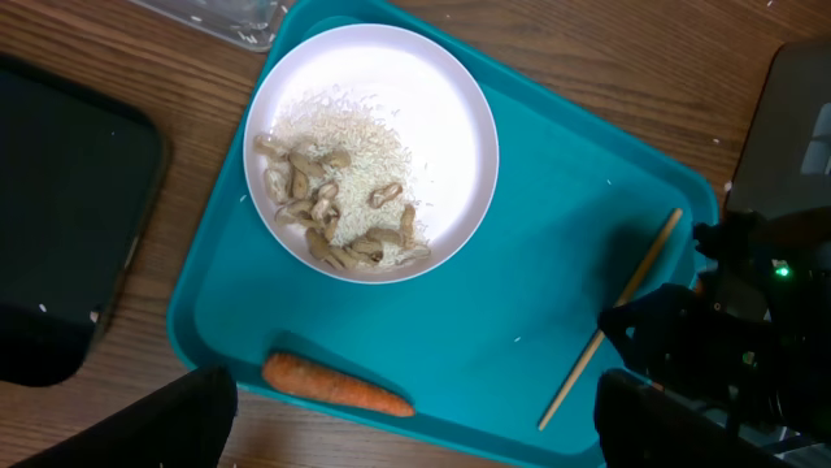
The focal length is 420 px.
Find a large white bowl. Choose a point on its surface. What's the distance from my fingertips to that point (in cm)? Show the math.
Where the fingertips would meet: pixel (412, 384), depth ~ 9.5 cm
Large white bowl: pixel (373, 59), depth ~ 30.9 cm
Forward = object depth - fingertip depth = 30.9 - 9.5 = 21.4 cm
Right of the fingertips ~ -3.1 cm
Down from the fingertips ~ -16.3 cm
Total distance = sqrt(forward**2 + right**2 + down**2) = sqrt(21.4**2 + (-3.1)**2 + (-16.3)**2) = 27.1 cm
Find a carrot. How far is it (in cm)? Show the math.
Location: (295, 376)
Opposite edges: (264, 365), (412, 415)
Span in the image = sqrt((412 - 264)**2 + (415 - 365)**2) = 156 px
Real span ~ 12.6 cm
Distance from the camera = focal length * real span / span in the image = 420 * 12.6 / 156 = 33.9 cm
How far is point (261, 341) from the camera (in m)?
0.324
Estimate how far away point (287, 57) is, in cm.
28.5
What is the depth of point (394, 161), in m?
0.320
